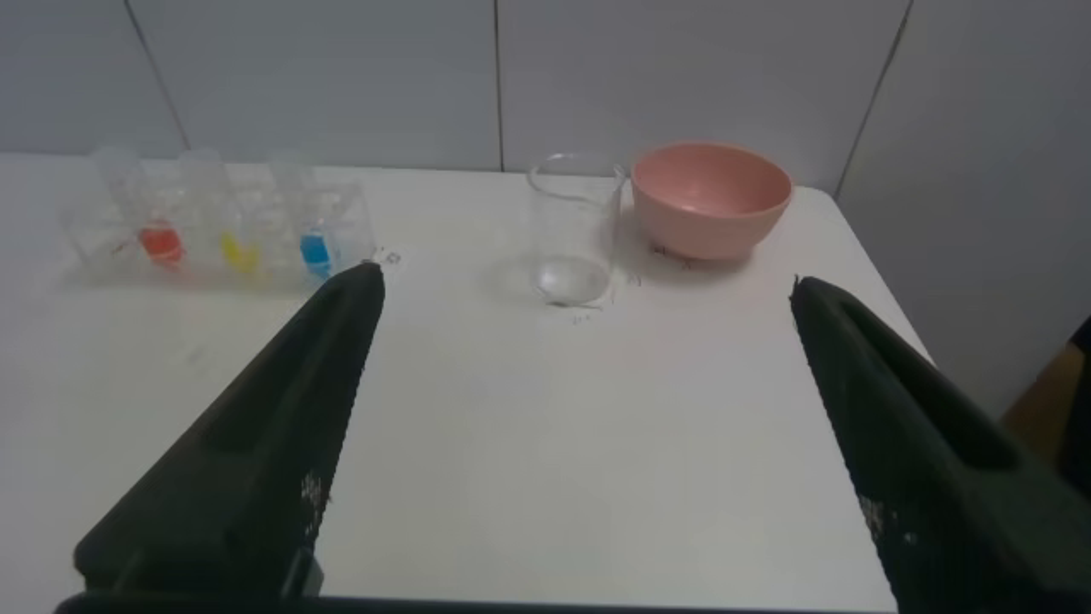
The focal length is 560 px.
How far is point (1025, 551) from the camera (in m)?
0.064
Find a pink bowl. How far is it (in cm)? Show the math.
Pixel: (710, 188)
Edge pixels: (634, 201), (788, 201)
Size in pixels = 788 - 634 = 154 px
True size ≈ 14.2 cm
Depth = focal length * true size / size in pixels = 560 * 14.2 / 154 = 51.6 cm
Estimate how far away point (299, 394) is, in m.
0.084
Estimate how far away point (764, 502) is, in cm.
34.3
